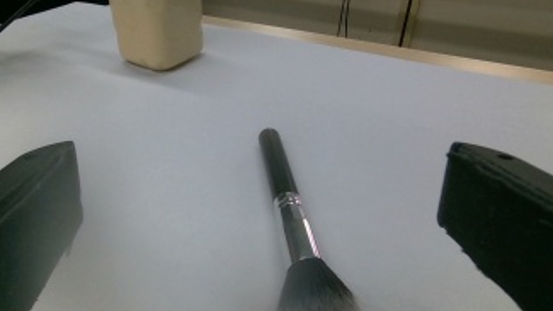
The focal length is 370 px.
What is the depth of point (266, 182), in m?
0.25
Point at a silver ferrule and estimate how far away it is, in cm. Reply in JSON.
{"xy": [302, 248], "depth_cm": 18.4}
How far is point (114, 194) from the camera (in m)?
0.25
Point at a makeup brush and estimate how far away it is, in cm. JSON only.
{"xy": [317, 303], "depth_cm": 15.2}
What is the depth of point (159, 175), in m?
0.26
